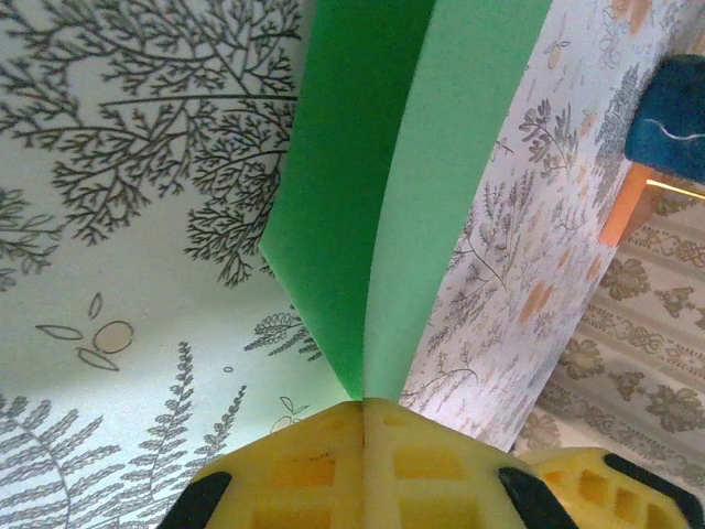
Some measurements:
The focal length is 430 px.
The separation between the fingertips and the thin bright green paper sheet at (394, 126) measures 6.2 centimeters.
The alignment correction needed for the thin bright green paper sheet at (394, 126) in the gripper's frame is 0.5 centimeters right and 6.1 centimeters up.
